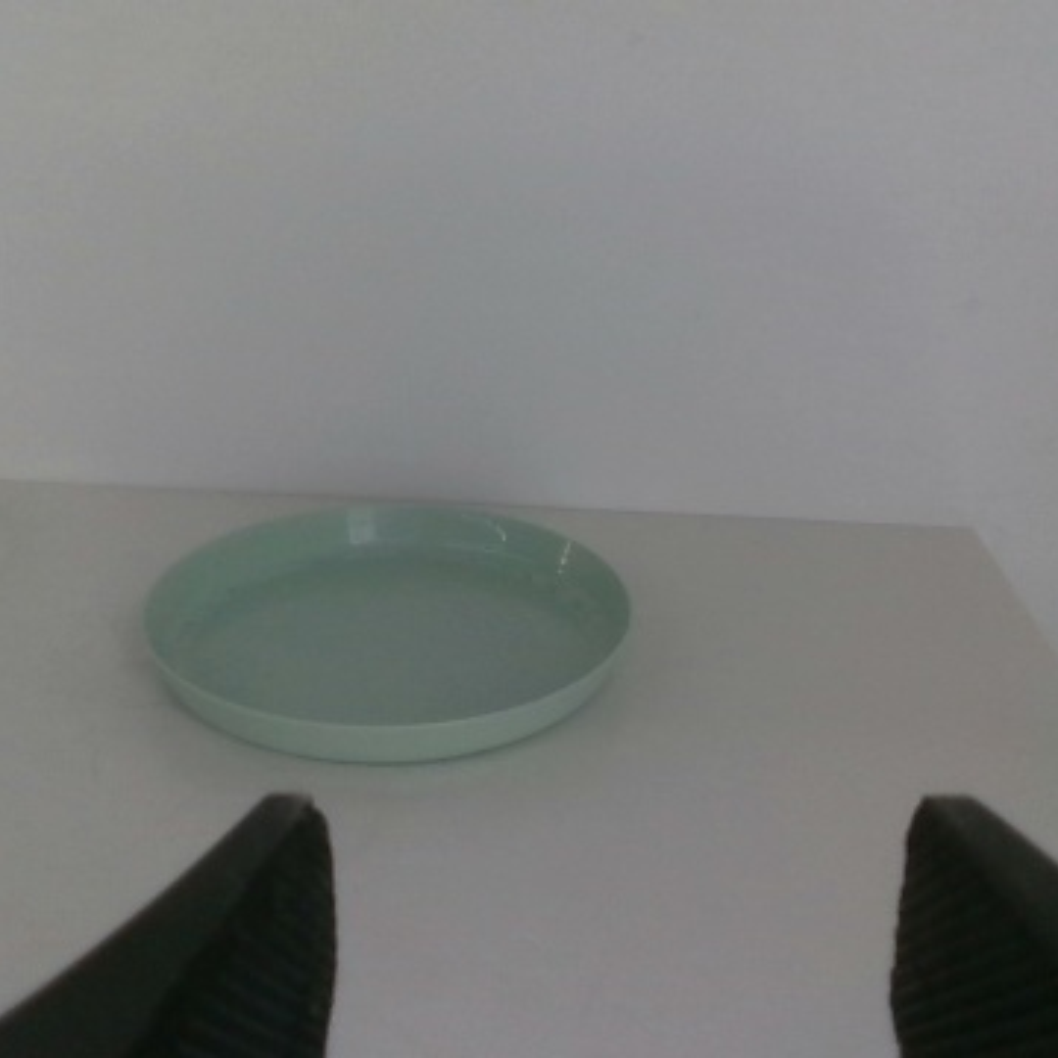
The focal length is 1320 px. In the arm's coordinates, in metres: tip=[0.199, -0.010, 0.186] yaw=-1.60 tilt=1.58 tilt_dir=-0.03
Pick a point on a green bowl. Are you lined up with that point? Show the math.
Green bowl: pixel (386, 624)
Spot straight below the gripper: below the picture
Offset right in the picture ≈ -0.076 m
Offset up in the picture ≈ 0.393 m
Picture right, in the arm's axes = (cos(yaw), sin(yaw)) = (cos(-1.60), sin(-1.60)) = (-0.029, -1.000)
Picture up, in the arm's axes = (-sin(yaw), cos(yaw)) = (1.000, -0.029)
Move = offset right * picture right + offset up * picture up = -0.076 * (-0.029, -1.000) + 0.393 * (1.000, -0.029) = (0.395, 0.065) m
Target = tip + move = (0.199, -0.010) + (0.395, 0.065) = (0.594, 0.055) m
Distance to move = sqrt(0.395^2 + 0.065^2) = 0.400 m
Lined up (within 0.02 m)? 0.400 >= 0.02, so no
